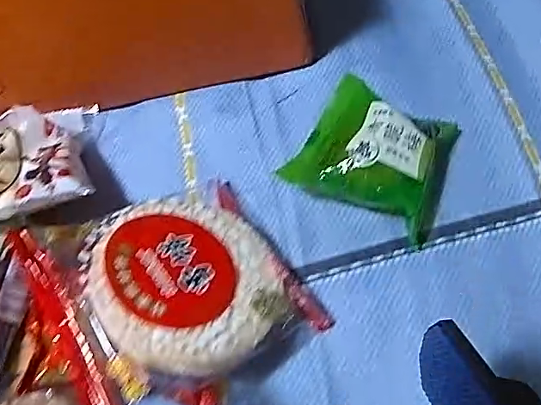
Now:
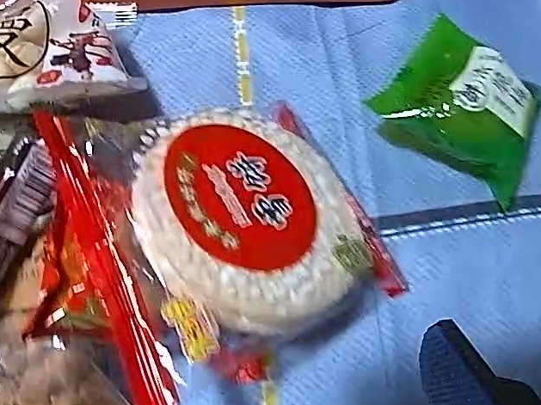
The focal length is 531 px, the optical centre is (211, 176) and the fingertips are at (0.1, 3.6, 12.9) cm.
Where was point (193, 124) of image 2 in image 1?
[130, 218]
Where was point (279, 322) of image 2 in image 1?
[205, 366]
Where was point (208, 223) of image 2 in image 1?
[140, 297]
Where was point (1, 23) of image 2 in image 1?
out of view
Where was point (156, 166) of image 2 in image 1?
[99, 258]
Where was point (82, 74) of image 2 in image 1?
[46, 187]
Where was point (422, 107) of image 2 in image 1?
[327, 166]
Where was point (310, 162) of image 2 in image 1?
[233, 231]
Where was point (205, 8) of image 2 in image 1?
[154, 99]
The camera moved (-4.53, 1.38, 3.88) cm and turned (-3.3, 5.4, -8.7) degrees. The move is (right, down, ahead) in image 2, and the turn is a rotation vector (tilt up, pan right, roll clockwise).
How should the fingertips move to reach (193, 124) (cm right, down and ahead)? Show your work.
Same point in image 1: (130, 218)
Lens distortion: small
Without the rotation = (130, 218) rotated by (3.3, -5.4, 8.7) degrees = (75, 171)
Disparity in x = 75 - 193 = -118 px
Pixels from centre = 75 - 211 = -136 px
Depth = (focal length * move right - pixels from centre * move ahead) / disparity = (531 * (-4.53) - (-136) * 3.88) / (-118) = (-2405.43 - (-527.68)) / (-118) = -1877.75 / (-118) = 15.9 cm
Right of the camera = (x - centre x) * depth / focal length = (193 - 211) * 15.9 / 531 = -0.5 cm
Down from the camera = (y - centre y) * depth / focal length = (124 - 176) * 15.9 / 531 = -1.6 cm
Offset = (right, down, depth) - fingertips = (-0.5, -1.6, 15.9) - (0.1, 3.6, 12.9) = (-0.6, -5.2, 3.0) cm
If I closed now, would that point be between the fingertips? no
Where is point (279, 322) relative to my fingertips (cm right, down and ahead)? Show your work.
Same point in image 1: (205, 366)
Lens distortion: small
Without the rotation = (205, 366) rotated by (3.3, -5.4, 8.7) degrees = (129, 327)
Disparity in x = 129 - 279 = -150 px
Pixels from centre = 129 - 211 = -82 px
Depth = (focal length * move right - pixels from centre * move ahead) / disparity = (531 * (-4.53) - (-82) * 3.88) / (-150) = (-2405.43 - (-318.16)) / (-150) = -2087.27 / (-150) = 13.9 cm
Right of the camera: about 1.8 cm
Down from the camera: about 4.0 cm
Offset = (right, down, depth) - fingertips = (1.8, 4.0, 13.9) - (0.1, 3.6, 12.9) = (1.7, 0.4, 1.0) cm
If I closed now, would that point be between the fingertips? maybe
